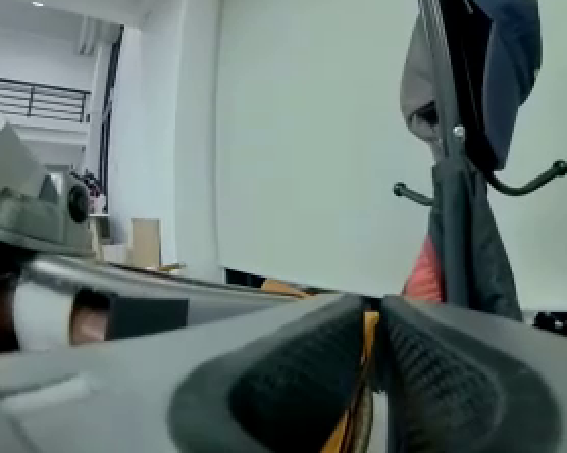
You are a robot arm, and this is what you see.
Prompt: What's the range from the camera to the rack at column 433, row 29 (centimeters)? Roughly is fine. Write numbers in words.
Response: Twenty-six centimetres.

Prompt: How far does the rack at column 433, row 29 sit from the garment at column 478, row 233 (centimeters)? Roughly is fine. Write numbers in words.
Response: Twenty-five centimetres.

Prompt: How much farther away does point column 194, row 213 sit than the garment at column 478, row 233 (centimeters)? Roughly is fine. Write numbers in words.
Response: One hundred forty-two centimetres.

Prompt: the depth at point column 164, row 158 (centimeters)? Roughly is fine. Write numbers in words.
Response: One hundred sixty-six centimetres.

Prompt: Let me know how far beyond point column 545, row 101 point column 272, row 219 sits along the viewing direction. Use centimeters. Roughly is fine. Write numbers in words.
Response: Seventy-nine centimetres.

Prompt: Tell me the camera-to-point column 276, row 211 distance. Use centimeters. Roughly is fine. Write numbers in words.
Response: One hundred nineteen centimetres.

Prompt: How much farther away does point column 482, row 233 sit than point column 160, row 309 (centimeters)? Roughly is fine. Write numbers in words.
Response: Six centimetres.

